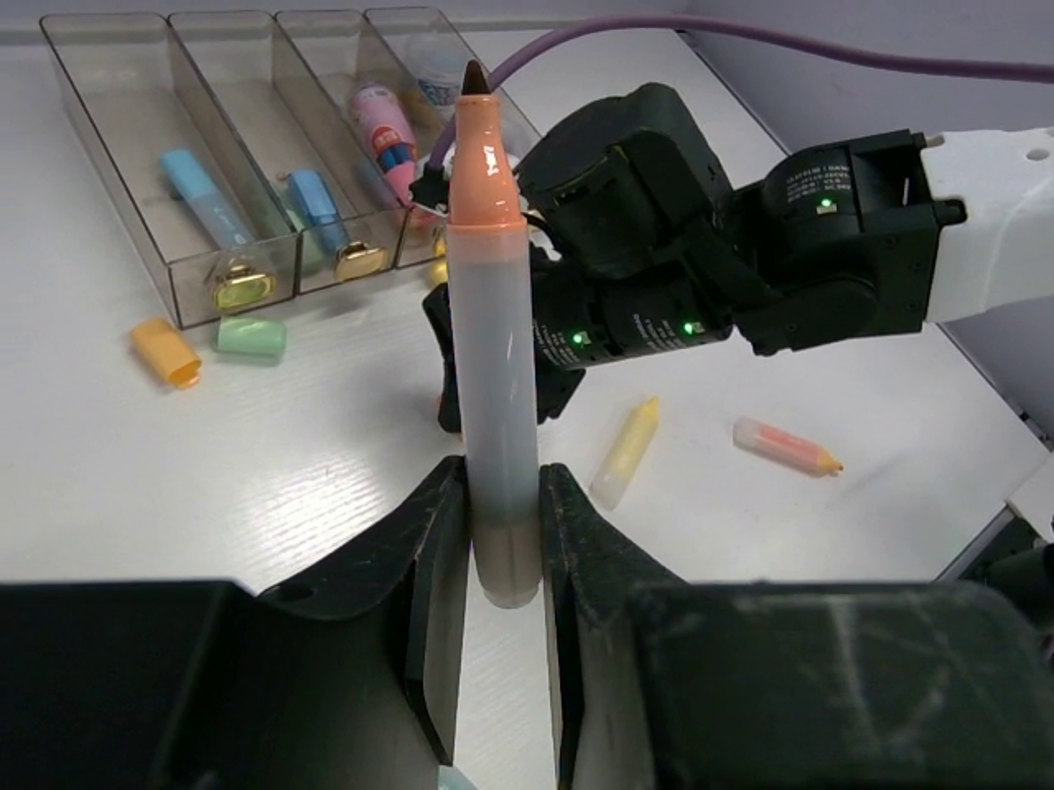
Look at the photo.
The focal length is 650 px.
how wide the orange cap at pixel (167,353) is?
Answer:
0.023 m
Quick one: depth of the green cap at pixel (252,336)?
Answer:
0.402 m
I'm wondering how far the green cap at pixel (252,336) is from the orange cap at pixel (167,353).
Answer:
0.049 m
